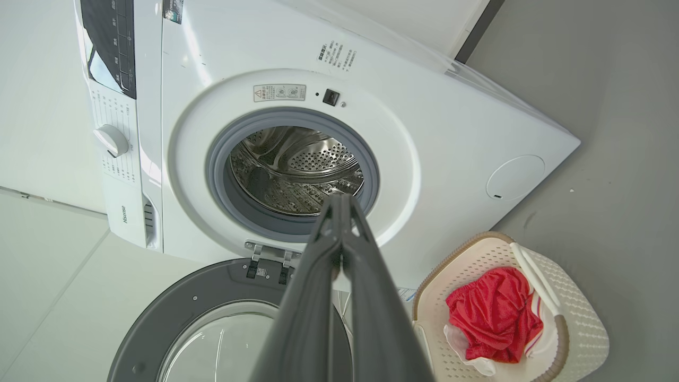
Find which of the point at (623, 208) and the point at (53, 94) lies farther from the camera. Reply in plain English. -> The more distant is the point at (53, 94).
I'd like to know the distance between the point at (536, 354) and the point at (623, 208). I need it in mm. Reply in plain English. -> About 291 mm apart.
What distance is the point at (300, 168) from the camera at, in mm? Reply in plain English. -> Roughly 964 mm from the viewpoint.
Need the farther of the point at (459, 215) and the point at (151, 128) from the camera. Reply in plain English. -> The more distant is the point at (459, 215).
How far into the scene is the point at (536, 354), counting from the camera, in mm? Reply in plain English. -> 449 mm.
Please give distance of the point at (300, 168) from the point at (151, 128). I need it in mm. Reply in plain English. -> Best guess: 559 mm.
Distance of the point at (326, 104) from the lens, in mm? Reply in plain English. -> That's 428 mm.
